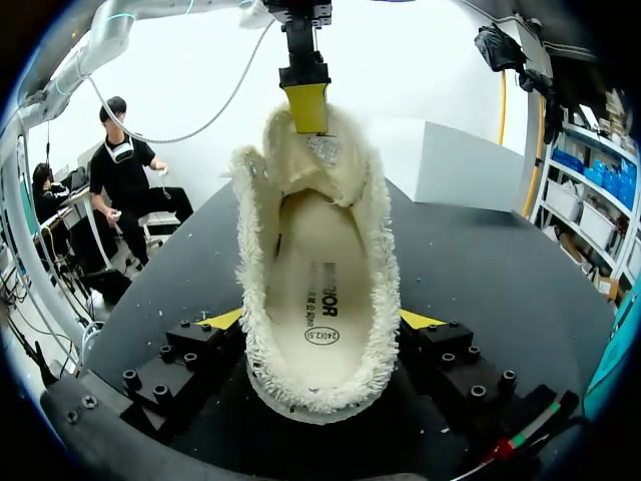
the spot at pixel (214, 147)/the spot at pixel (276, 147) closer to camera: The spot at pixel (276, 147)
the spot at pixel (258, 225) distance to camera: 0.108 metres
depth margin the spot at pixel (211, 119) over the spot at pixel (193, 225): 1.001 metres
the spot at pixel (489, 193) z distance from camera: 0.323 metres
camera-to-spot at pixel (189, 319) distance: 0.123 metres
